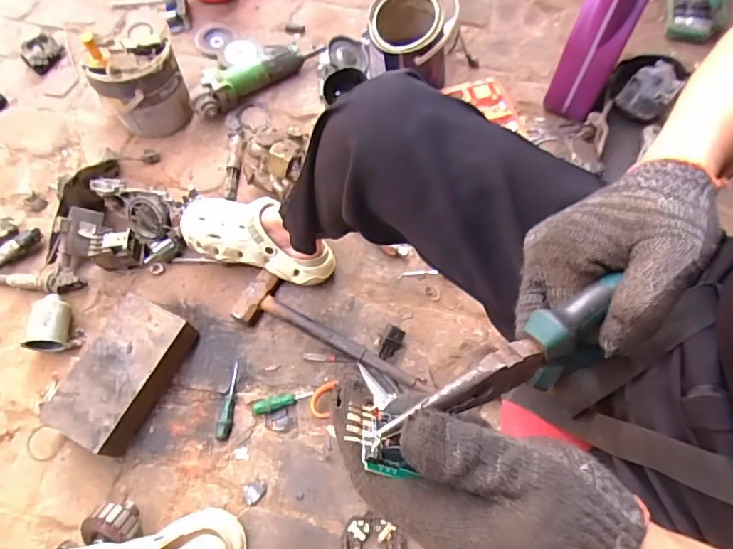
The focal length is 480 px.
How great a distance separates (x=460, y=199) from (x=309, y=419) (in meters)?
0.488

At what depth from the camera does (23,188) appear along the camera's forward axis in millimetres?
925

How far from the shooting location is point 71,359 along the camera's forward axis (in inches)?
31.11

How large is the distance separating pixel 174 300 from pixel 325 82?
0.497m

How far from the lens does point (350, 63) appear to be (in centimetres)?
97.8

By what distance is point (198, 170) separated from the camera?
3.082 ft

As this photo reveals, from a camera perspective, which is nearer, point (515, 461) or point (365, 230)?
point (515, 461)

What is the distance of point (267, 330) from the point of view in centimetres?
81.0

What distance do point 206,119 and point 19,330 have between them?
19.53 inches

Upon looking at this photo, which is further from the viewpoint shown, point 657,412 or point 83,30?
point 83,30

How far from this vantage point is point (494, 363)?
219 millimetres

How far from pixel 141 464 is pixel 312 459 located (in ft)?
0.836

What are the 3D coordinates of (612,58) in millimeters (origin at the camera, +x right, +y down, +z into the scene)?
(438, -384, 863)

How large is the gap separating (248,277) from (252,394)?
0.665 feet

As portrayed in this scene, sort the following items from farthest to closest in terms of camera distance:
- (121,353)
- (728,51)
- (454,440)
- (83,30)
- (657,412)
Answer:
(83,30)
(121,353)
(657,412)
(728,51)
(454,440)

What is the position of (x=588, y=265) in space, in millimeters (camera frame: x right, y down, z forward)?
(111, -4, 243)

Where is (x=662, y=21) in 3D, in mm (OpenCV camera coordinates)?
(694, -594, 1138)

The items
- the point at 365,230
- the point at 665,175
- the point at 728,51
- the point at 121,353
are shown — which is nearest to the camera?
the point at 665,175

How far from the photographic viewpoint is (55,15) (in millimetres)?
1090

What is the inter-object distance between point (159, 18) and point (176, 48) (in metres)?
0.109

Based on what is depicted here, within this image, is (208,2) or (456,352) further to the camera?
(208,2)

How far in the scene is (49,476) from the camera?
71.6 centimetres

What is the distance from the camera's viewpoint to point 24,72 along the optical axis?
1025 millimetres
